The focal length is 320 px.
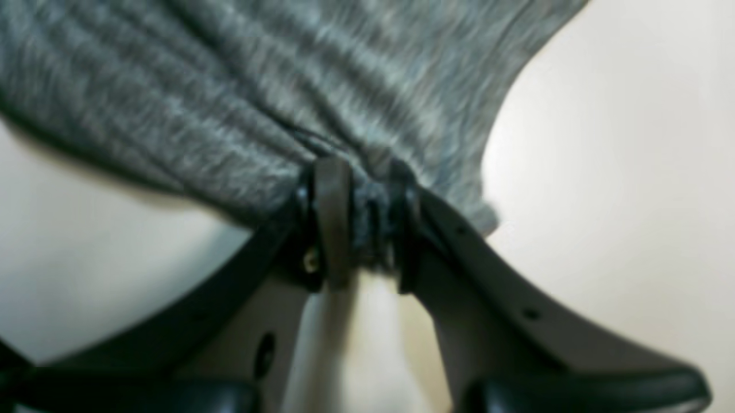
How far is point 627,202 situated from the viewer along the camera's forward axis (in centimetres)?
15.3

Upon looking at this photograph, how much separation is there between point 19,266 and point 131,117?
2.43 inches

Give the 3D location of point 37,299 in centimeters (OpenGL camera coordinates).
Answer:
(-10.9, -3.0, -10.1)

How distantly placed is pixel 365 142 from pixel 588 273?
0.123 metres

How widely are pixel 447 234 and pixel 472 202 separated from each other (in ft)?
0.160

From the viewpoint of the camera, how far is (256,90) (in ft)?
0.351

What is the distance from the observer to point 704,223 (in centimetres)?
16.4

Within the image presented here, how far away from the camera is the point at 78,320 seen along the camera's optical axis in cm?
10.4

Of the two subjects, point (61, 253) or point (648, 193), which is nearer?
point (61, 253)

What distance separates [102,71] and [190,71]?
0.026m

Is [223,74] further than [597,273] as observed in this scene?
No

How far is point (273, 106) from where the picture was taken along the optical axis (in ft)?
0.353

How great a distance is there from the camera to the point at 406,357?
0.415 ft

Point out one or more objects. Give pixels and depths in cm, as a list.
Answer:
- cloth (231, 85): 10.8 cm

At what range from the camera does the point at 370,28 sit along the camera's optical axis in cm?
11.6

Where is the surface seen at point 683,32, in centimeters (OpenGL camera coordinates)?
(16.6, 9.2, -16.3)

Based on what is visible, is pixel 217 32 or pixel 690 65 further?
pixel 690 65

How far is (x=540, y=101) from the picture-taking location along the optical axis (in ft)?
0.471
